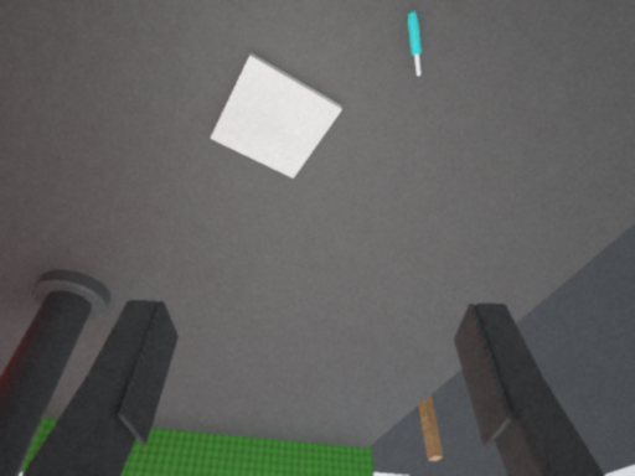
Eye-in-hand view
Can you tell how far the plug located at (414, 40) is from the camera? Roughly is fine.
30 cm
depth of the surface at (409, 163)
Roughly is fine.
38 cm
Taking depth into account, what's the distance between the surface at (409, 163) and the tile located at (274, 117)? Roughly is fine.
14 cm
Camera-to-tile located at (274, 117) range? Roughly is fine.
34 cm
